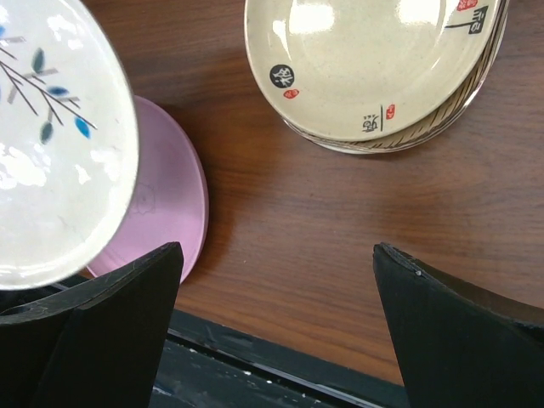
Which of these two is further from the camera: the spot at (263, 264), the spot at (379, 283)?

the spot at (263, 264)

Which of the spot at (268, 346) and the spot at (110, 152) is at the greater distance from the camera?

the spot at (268, 346)

Depth reading at the spot at (511, 87)?

20.3 cm

how far away is the spot at (387, 45) from the camera in this shot

21.0 cm

